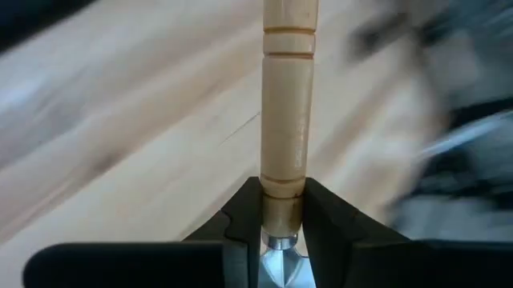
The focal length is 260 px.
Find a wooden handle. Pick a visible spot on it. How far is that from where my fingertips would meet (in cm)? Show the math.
Where the fingertips would meet: at (282, 192), depth: about 11.0 cm
Wooden handle: at (289, 14), depth: about 7.4 cm
Ahead = object depth - fingertip depth = 7.4 - 11.0 = -3.6 cm
Right of the fingertips: about -0.1 cm
Down from the fingertips: about -5.7 cm
Straight-line distance = sqrt(ahead^2 + right^2 + down^2) = sqrt((-3.6)^2 + (-0.1)^2 + (-5.7)^2) = 6.7 cm
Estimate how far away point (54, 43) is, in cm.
22.4
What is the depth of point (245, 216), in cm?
7.0
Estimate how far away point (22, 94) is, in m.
0.210
